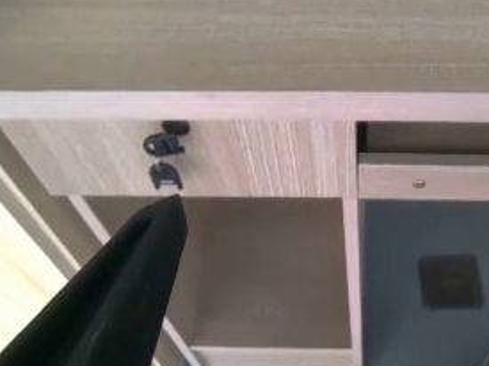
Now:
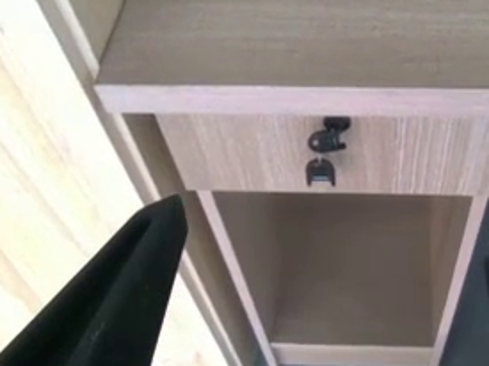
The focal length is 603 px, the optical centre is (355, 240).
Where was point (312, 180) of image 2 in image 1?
[159, 183]
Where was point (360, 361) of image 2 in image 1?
[284, 364]
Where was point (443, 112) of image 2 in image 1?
[269, 114]
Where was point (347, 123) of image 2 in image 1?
[186, 127]
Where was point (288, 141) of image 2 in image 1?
[134, 145]
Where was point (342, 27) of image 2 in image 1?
[175, 31]
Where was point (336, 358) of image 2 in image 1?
[260, 360]
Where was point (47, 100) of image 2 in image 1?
out of view
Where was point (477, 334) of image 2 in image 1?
[406, 336]
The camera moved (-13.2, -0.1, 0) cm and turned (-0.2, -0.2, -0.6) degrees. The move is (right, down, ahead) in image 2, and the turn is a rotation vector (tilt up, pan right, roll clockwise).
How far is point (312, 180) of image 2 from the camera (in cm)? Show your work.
Same point in image 1: (159, 183)
Lens distortion: small
Corrected for the turn = (159, 183) rotated by (0.2, 0.2, 0.6) degrees = (162, 179)
Shift in x = 162 − 312 = -150 px
Pixels from centre = 162 − 355 = -193 px
Depth = (focal length × move right − pixels from centre × move ahead) / shift = (603 × (-13.2) − (-193) × 0) / (-150) = (-7959.6 − 0) / (-150) = -7959.6 / (-150) = 53.1 cm
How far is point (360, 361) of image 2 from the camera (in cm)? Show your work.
Same point in image 1: (284, 364)
Lens distortion: small
Corrected for the turn = (284, 364) rotated by (0.2, 0.2, 0.6) degrees = (285, 361)
Shift in x = 285 − 360 = -75 px
Pixels from centre = 285 − 355 = -70 px
Depth = (focal length × move right − pixels from centre × move ahead) / shift = (603 × (-13.2) − (-70) × 0) / (-75) = (-7959.6 − 0) / (-75) = -7959.6 / (-75) = 106.1 cm
